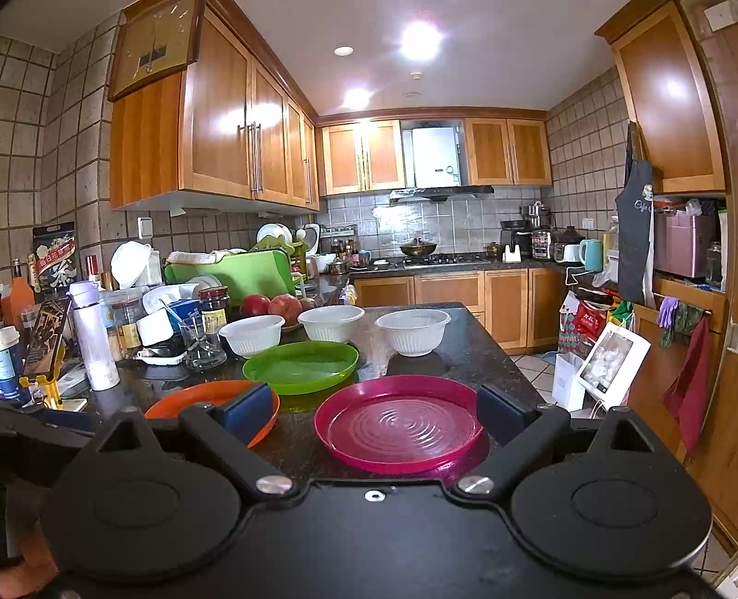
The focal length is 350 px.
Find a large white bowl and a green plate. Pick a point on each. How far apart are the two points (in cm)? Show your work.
Large white bowl: pixel (413, 331), depth ≈ 50.3 cm
Green plate: pixel (306, 367), depth ≈ 51.8 cm
Gap in the image plane ≈ 17.3 cm
Depth gap = 51.8 − 50.3 = 1.5 cm
Total distance = √(gap in the image plane² + depth gap²) = √(17.3² + 1.5²) = 17.4 cm
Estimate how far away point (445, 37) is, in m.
1.425
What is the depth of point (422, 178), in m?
2.755
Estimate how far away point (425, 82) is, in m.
2.050
